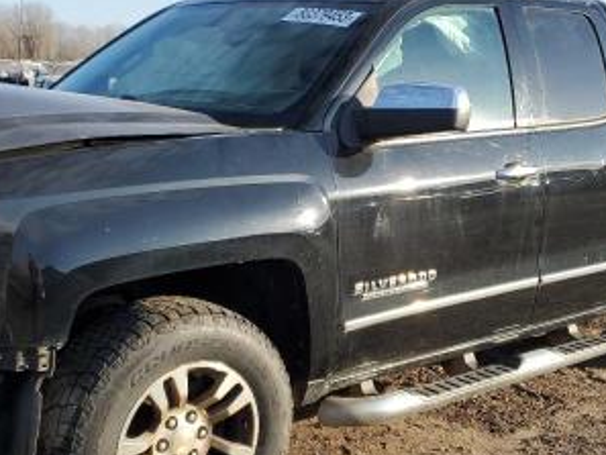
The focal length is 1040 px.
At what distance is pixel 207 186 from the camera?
3286 millimetres

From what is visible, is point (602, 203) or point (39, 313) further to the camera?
point (602, 203)

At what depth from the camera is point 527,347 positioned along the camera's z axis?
5.06m

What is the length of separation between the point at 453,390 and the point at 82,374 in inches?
64.1

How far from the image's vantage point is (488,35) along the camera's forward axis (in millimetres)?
4409

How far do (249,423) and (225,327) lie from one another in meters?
0.37

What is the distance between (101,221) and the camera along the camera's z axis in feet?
9.95

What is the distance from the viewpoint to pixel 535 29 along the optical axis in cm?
461

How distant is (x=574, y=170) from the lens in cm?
451

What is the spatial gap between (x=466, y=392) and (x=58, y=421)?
1.77 meters

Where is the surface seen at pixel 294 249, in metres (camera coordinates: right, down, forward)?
(-0.03, 0.08, 3.47)

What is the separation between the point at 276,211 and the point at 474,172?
102cm

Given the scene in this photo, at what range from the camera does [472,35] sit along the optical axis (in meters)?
4.35

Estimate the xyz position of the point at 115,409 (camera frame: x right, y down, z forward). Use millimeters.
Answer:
(-557, 539, 3057)

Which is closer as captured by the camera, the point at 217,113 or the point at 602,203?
the point at 217,113

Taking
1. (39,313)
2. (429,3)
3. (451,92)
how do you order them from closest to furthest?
(39,313) < (451,92) < (429,3)

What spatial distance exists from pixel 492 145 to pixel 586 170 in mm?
616

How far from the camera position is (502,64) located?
14.5 feet

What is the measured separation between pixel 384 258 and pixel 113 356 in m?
1.15

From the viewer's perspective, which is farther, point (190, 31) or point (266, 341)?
point (190, 31)

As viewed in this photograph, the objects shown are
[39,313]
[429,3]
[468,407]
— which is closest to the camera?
[39,313]

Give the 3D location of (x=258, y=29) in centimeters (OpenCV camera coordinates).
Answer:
(-18, -81, 429)

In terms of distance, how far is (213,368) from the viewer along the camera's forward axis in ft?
10.8
